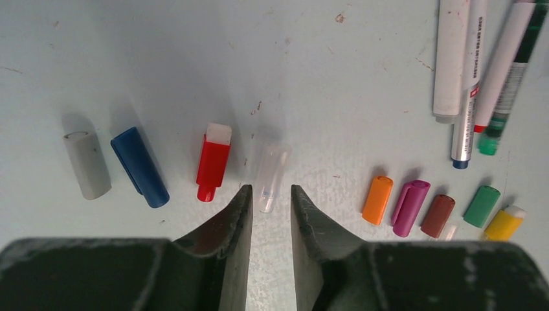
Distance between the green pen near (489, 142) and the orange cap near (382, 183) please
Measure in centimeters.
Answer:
Roughly 7.7 cm
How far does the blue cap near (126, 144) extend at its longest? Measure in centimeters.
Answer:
Roughly 4.1 cm
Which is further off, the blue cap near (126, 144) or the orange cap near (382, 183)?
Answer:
The orange cap
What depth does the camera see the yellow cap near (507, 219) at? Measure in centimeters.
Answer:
Roughly 21.5 cm
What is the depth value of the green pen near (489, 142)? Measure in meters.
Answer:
Roughly 0.178 m
